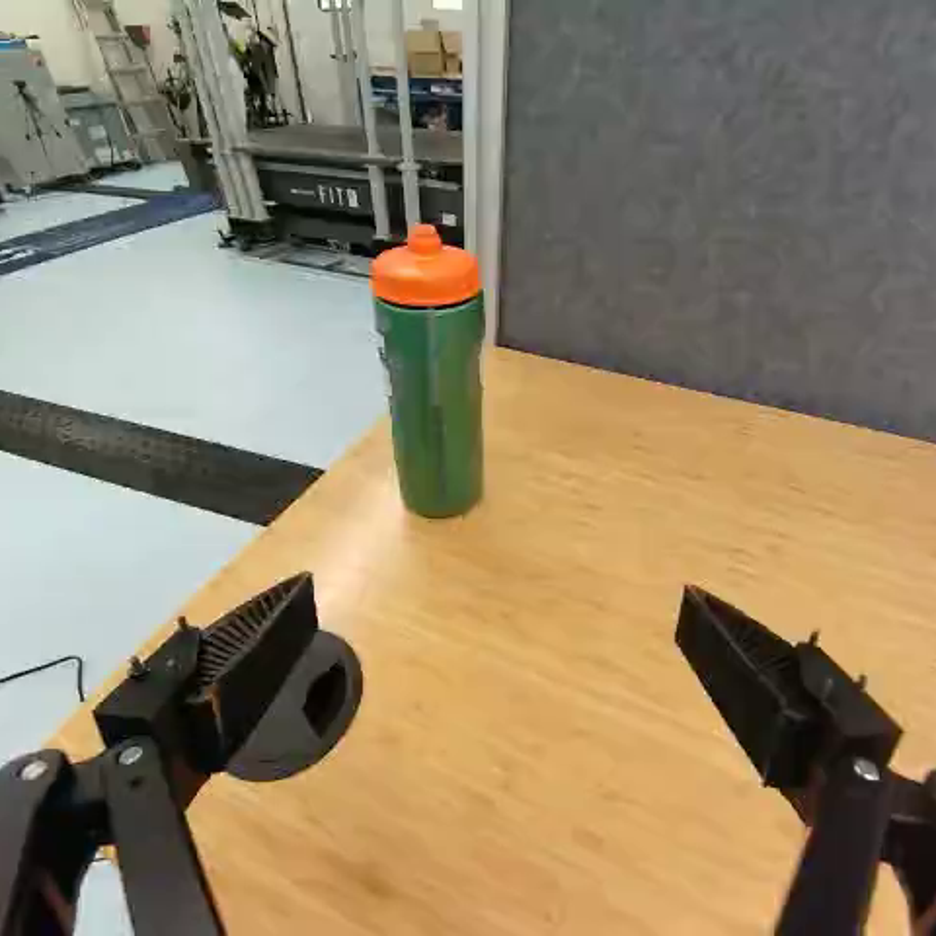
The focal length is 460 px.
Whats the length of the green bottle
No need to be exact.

0.22 m

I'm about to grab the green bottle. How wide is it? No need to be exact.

0.06 m

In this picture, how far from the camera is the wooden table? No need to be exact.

0.41 m

